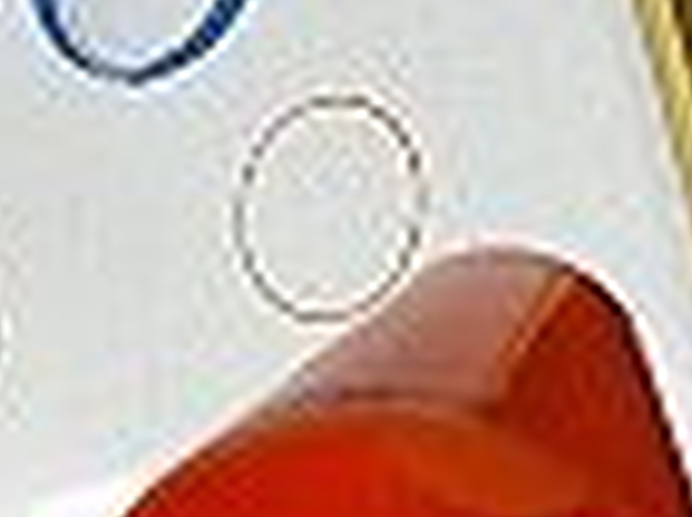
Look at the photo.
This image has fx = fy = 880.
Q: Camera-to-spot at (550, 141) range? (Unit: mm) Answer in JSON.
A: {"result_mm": 413}
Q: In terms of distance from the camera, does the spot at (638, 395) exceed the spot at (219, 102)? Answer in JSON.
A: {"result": false}
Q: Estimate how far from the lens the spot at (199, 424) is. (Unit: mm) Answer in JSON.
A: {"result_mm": 542}
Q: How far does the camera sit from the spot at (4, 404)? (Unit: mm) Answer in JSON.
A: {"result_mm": 651}
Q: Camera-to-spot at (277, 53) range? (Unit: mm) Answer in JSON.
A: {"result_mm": 526}
